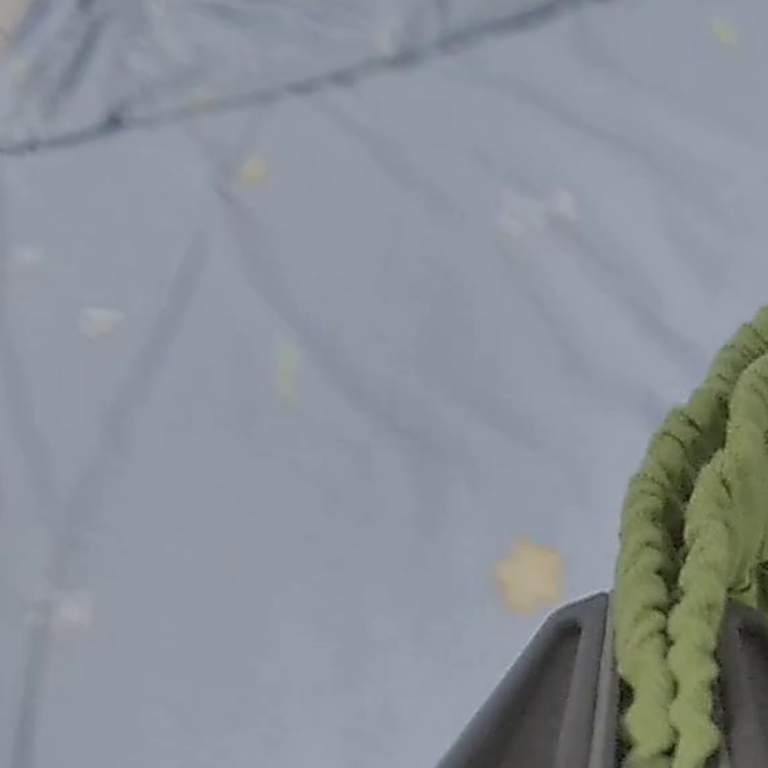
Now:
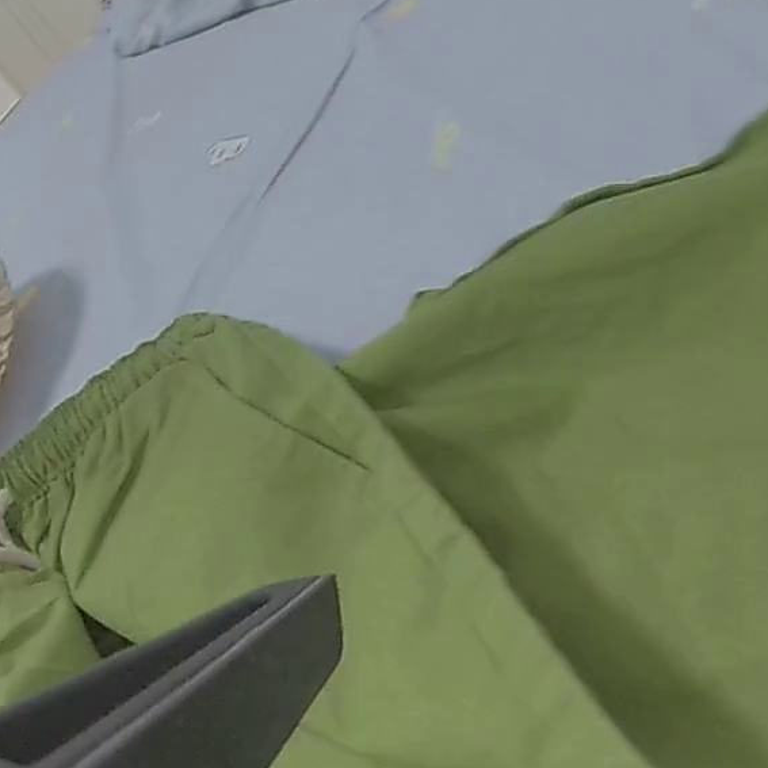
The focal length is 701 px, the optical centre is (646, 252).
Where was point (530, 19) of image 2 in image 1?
[362, 216]
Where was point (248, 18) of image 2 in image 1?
[116, 136]
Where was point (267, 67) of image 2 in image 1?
[132, 217]
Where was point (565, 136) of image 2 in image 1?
[385, 379]
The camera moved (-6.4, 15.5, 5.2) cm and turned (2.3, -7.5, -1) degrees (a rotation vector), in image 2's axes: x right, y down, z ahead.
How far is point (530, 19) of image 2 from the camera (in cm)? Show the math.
Same point in image 1: (362, 216)
Lens distortion: too large to triangulate
Depth ≈ 47.8 cm
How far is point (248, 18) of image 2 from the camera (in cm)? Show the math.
Same point in image 1: (116, 136)
Lens distortion: too large to triangulate
Depth ≈ 71.6 cm
